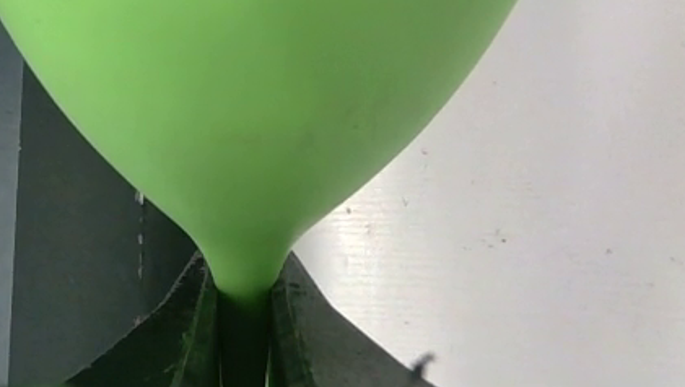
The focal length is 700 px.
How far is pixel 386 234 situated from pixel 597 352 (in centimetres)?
12.1

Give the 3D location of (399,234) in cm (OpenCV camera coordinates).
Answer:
(2.8, 2.1, 36.6)

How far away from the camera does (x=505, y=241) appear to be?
14.61 inches

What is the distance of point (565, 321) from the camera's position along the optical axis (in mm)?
373

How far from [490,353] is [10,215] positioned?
0.258 metres

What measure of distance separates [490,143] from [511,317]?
3.50 inches

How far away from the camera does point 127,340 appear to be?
9.3 centimetres

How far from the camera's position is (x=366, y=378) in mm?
82

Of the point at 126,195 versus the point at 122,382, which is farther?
the point at 126,195

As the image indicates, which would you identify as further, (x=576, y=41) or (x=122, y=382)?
(x=576, y=41)

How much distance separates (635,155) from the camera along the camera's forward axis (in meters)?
0.377

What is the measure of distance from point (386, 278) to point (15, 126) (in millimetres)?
209

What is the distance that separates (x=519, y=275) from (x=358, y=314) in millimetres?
84

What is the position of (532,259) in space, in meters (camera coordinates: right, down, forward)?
(0.095, 0.033, 0.372)

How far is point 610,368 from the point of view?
0.375 m

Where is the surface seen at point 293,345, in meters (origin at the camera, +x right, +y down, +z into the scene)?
(-0.007, 0.020, 0.093)

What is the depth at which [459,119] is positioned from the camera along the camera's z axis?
1.213 feet

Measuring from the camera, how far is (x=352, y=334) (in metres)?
0.099

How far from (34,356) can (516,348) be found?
0.247 meters

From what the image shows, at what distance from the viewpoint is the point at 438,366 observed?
367mm
